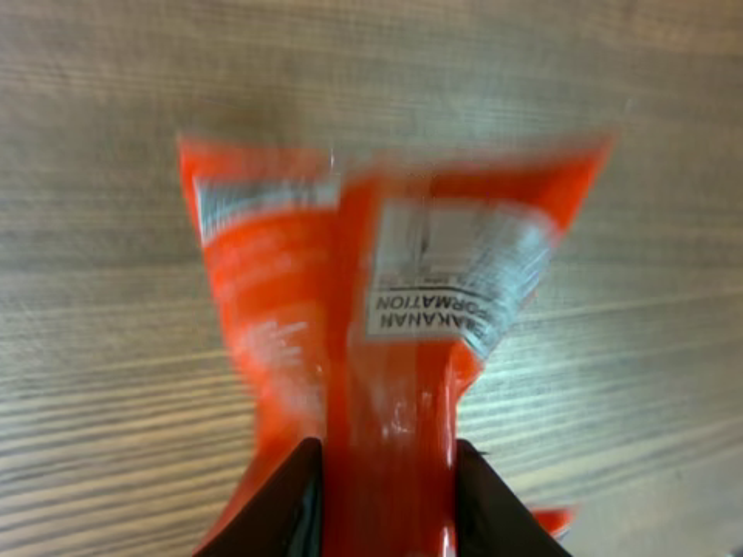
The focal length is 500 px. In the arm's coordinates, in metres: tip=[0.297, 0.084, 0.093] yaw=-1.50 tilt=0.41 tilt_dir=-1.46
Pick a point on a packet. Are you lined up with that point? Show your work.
Packet: pixel (375, 334)
Spot straight below the gripper: (384, 461)
Offset right in the image ≈ 0.002 m
Offset up in the image ≈ 0.024 m
Image right, in the arm's axes = (cos(yaw), sin(yaw)) = (cos(-1.50), sin(-1.50)) = (0.071, -0.997)
Image up, in the arm's axes = (-sin(yaw), cos(yaw)) = (0.997, 0.071)
Move = offset right · image right + offset up · image up = 0.002 · (0.071, -0.997) + 0.024 · (0.997, 0.071) = (0.024, 0.000) m
Target = tip + move = (0.297, 0.084) + (0.024, 0.000) = (0.321, 0.084) m
Length of the move = √(0.024² + 0.000²) = 0.024 m
Lined up (within 0.02 m)? 0.024 ≥ 0.02, so no
